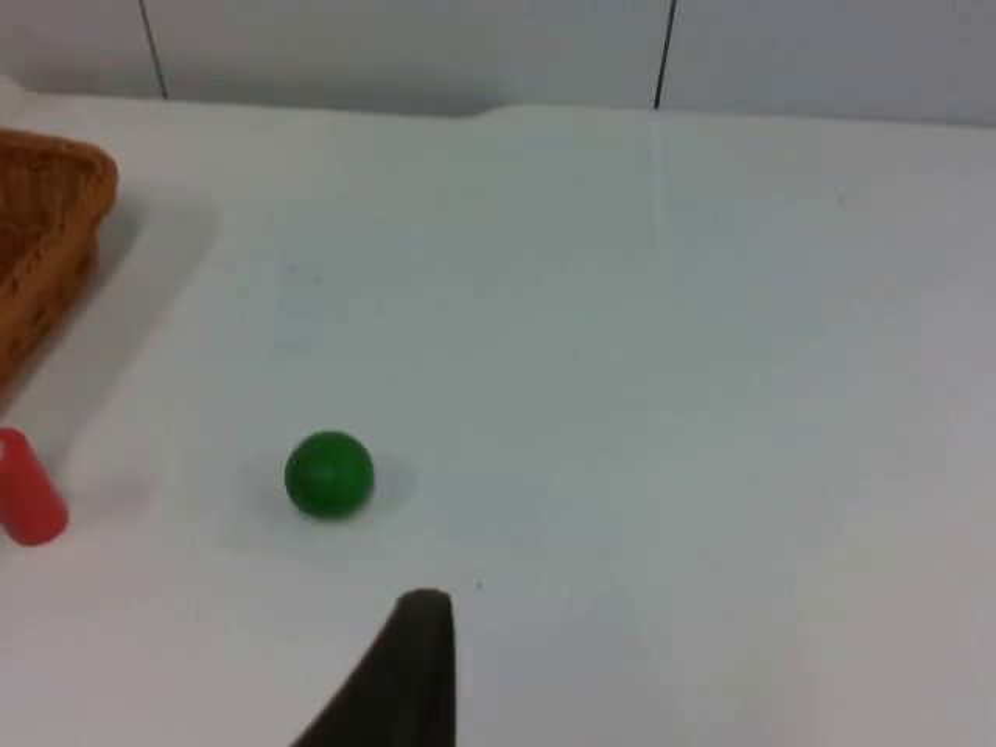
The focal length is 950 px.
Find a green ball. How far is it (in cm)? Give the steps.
Location: (330, 470)
Edges: (285, 475), (372, 475)
Size in pixels = 372 - 285 = 87 px
True size ~ 4.3 cm
Distance from the camera = focal length * true size / size in pixels = 950 * 4.3 / 87 = 47.0 cm
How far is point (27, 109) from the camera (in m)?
0.755
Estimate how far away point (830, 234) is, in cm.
66.5
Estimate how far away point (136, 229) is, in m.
0.652
